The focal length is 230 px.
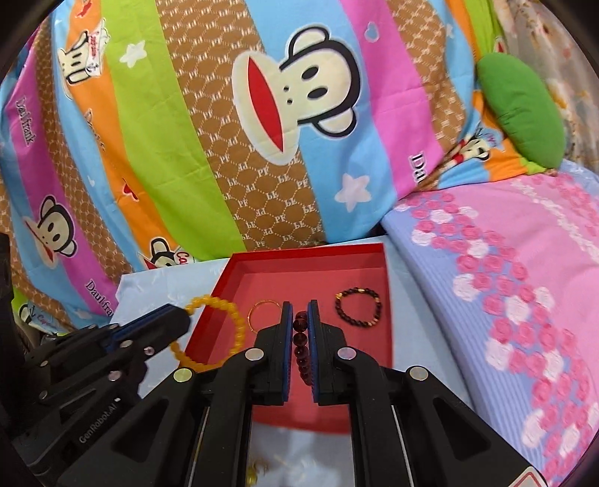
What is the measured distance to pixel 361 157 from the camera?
1.074 feet

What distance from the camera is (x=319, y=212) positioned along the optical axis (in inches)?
13.96

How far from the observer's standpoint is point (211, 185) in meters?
0.35

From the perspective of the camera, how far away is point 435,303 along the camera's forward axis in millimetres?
234

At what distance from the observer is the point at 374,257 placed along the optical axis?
1.054 ft

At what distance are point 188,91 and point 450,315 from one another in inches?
18.31

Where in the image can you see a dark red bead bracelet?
(300, 346)

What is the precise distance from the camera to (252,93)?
27.1 centimetres

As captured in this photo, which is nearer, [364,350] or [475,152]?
[364,350]

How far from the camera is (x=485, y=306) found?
0.20 m

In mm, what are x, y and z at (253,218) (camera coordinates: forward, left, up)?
(368, 77, 54)

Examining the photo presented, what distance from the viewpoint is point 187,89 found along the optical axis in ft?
0.85

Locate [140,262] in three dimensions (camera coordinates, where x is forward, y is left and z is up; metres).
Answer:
(0.473, 0.395, -0.026)

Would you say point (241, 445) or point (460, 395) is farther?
point (460, 395)

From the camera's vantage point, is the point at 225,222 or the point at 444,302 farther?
the point at 225,222

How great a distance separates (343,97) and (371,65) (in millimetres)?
90

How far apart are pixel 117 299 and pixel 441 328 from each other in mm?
721

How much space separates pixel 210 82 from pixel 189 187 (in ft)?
0.58
